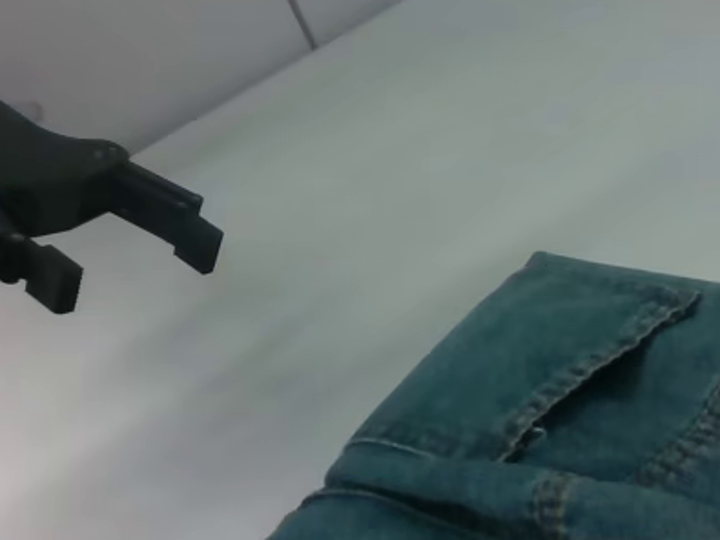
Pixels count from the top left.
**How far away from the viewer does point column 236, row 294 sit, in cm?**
62.0 centimeters

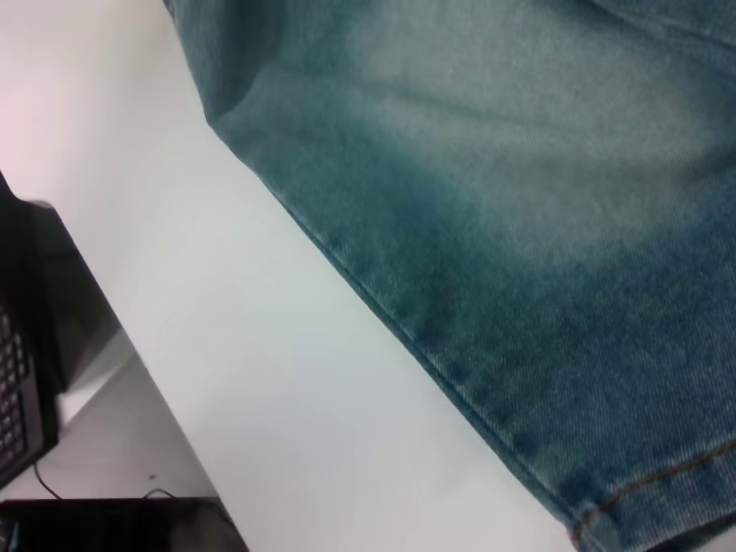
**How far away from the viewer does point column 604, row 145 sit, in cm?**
25.1 centimeters

